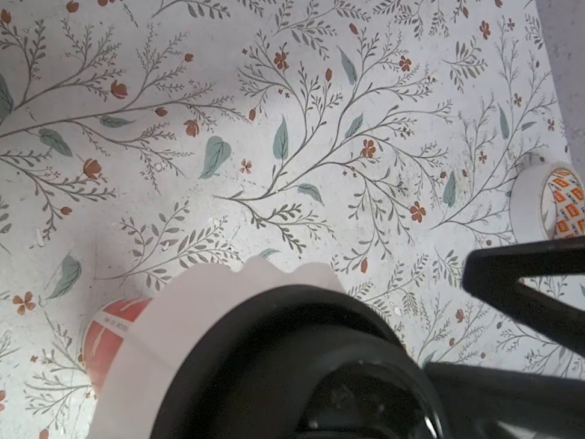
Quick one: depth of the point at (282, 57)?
31.6 centimeters
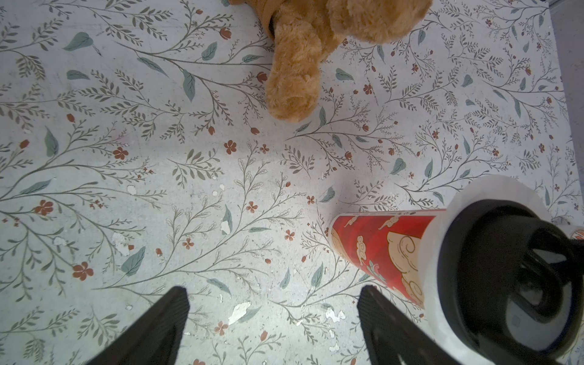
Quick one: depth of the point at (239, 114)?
27.6 centimeters
